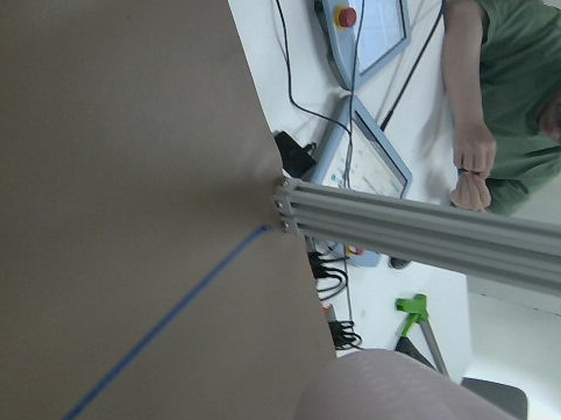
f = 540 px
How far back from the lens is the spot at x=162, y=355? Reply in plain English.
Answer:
The camera is 54.5 centimetres from the spot at x=162, y=355.
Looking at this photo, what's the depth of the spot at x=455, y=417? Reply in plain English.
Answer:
I'd say 16.6 centimetres.
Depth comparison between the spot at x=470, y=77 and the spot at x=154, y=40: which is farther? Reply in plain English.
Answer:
The spot at x=470, y=77 is farther.
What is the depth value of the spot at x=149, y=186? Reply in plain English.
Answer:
Close to 49.5 centimetres.
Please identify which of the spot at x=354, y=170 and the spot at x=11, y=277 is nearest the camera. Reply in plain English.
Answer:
The spot at x=11, y=277 is the nearer one.
